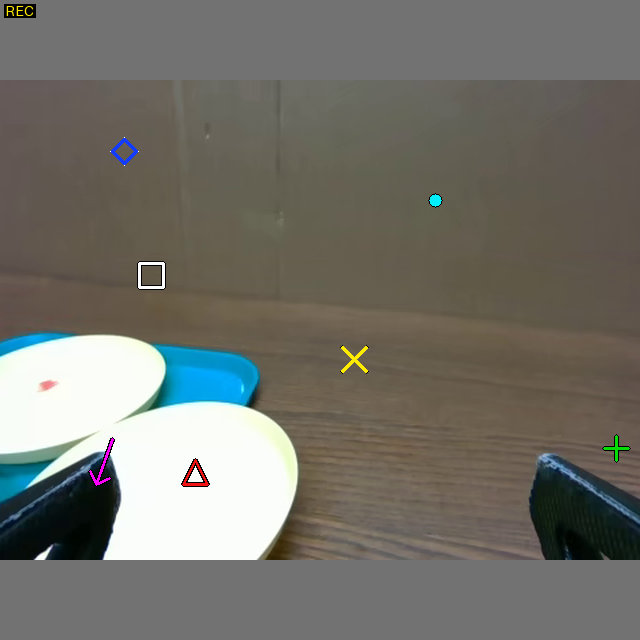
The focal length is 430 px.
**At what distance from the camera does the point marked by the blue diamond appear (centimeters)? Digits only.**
60.7

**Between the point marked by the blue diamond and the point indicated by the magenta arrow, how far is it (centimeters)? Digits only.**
63.1

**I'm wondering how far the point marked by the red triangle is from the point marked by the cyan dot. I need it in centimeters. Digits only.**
42.5

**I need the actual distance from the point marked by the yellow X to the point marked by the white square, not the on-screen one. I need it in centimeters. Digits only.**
36.9

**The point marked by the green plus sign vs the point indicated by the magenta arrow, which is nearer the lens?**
point indicated by the magenta arrow

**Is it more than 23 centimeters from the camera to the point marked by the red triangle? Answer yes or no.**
yes

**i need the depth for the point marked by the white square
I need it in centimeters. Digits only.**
68.2

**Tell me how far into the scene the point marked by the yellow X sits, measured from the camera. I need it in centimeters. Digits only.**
51.1

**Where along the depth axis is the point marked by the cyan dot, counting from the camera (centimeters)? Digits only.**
55.2

